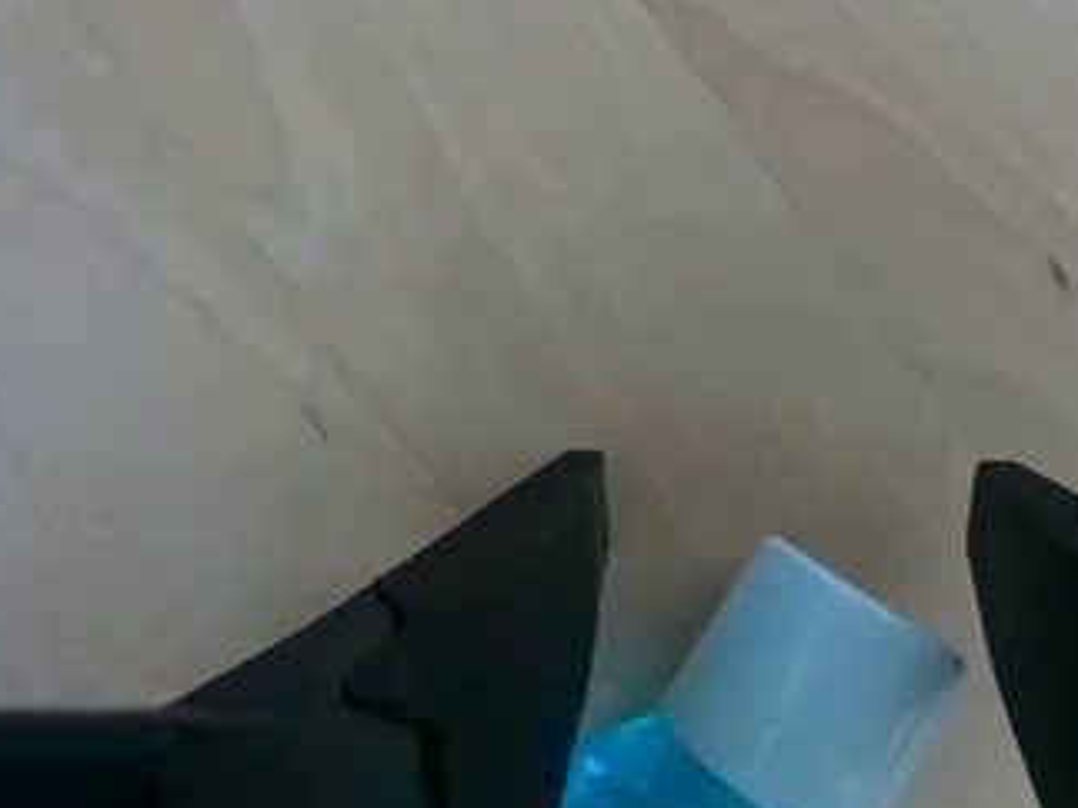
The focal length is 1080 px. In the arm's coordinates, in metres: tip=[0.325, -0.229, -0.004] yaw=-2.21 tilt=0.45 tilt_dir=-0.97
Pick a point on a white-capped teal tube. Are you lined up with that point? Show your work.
White-capped teal tube: pixel (755, 739)
Going straight down, the gripper lands at: (780, 501)
Offset right in the image ≈ -0.005 m
Offset up in the image ≈ -0.021 m
Image right, in the arm's axes = (cos(yaw), sin(yaw)) = (cos(-2.21), sin(-2.21)) = (-0.597, -0.803)
Image up, in the arm's axes = (-sin(yaw), cos(yaw)) = (0.803, -0.597)
Move = offset right × image right + offset up × image up = -0.005 × (-0.597, -0.803) + (-0.021) × (0.803, -0.597) = (-0.014, 0.017) m
Goal = tip + move = (0.325, -0.229) + (-0.014, 0.017) = (0.311, -0.212) m
Distance to move = √((-0.014)² + 0.017²) = 0.022 m
Lined up (within 0.02 m)? 0.022 ≥ 0.02, so no
